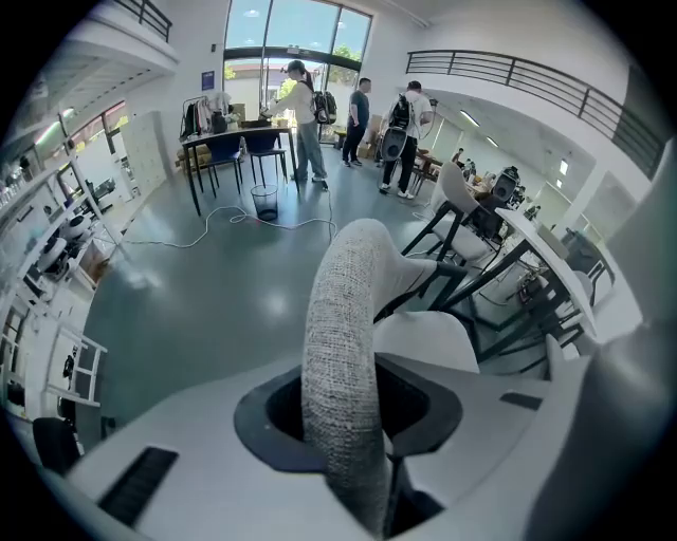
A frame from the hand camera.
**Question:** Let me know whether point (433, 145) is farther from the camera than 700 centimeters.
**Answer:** No.

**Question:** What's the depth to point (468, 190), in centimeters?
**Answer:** 88.6 centimeters, roughly.

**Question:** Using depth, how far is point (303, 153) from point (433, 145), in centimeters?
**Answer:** Close to 523.5 centimeters.

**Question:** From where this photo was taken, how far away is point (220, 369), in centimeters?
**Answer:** I'd say 60.7 centimeters.

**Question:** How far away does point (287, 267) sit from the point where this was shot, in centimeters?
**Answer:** Point (287, 267) sits about 104.5 centimeters away.

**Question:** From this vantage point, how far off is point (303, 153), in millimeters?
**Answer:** Somewhere near 1794 millimeters.

